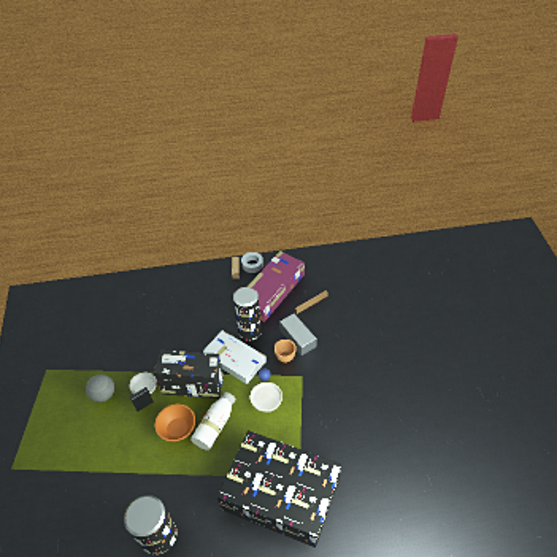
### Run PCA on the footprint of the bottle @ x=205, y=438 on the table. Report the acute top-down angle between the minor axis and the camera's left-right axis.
about 28 degrees

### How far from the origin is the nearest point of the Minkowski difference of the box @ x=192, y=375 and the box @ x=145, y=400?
about 1 inch

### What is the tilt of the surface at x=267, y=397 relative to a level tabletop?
about 1 degree

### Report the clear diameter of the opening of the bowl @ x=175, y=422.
about 3 inches

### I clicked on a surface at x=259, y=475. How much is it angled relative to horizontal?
about 0 degrees

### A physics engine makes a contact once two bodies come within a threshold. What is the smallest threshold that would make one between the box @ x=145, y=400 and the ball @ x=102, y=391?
about 2 inches

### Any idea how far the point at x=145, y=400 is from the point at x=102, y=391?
about 3 inches

